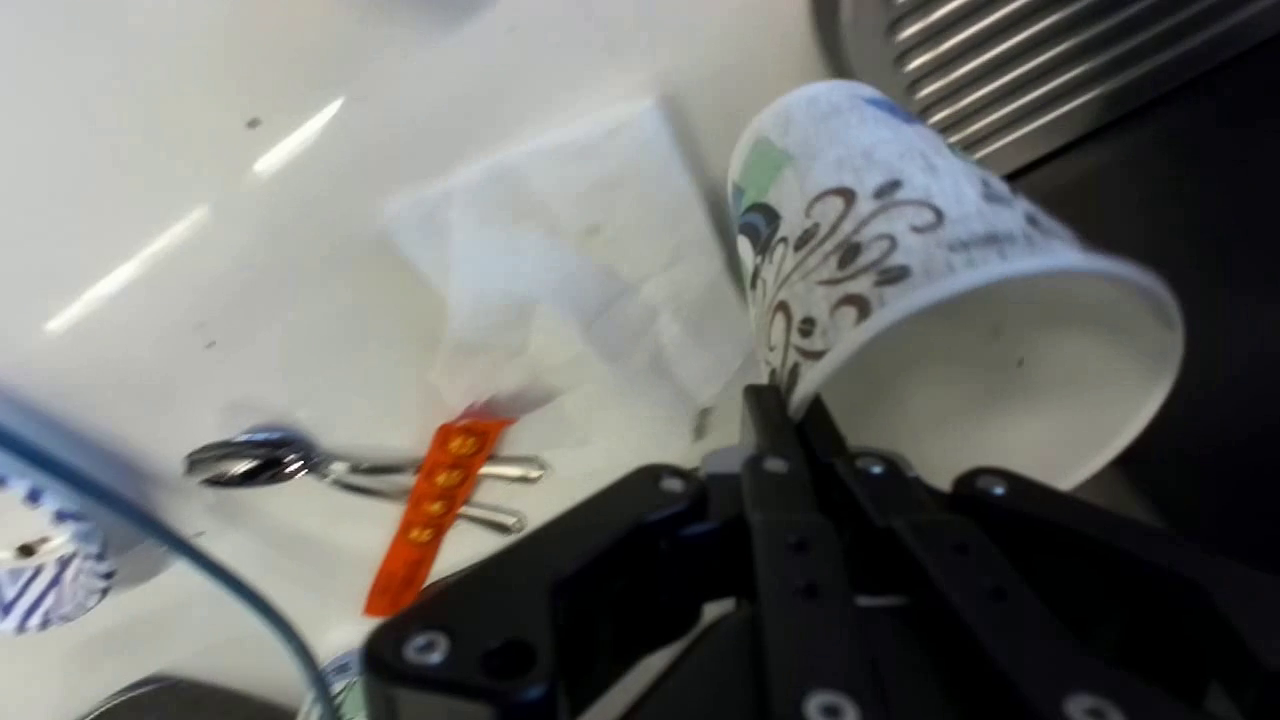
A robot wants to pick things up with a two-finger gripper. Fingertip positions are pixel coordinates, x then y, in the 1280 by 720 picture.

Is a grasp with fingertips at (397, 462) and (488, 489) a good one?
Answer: Yes

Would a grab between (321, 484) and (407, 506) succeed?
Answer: No

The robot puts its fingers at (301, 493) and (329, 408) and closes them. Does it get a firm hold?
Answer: No

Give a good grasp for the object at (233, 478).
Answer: [[280, 489], [284, 427]]

